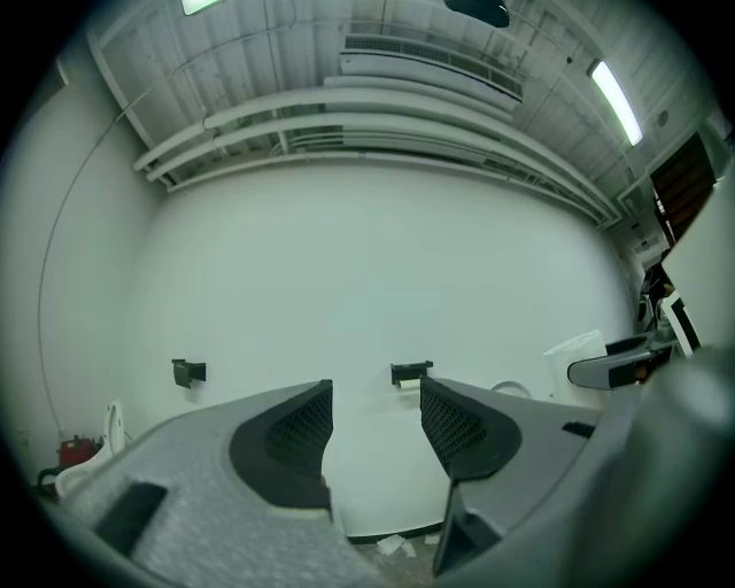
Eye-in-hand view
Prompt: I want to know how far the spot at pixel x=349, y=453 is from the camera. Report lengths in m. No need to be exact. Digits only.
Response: 0.62

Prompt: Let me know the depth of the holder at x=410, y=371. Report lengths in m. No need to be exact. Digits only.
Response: 0.73

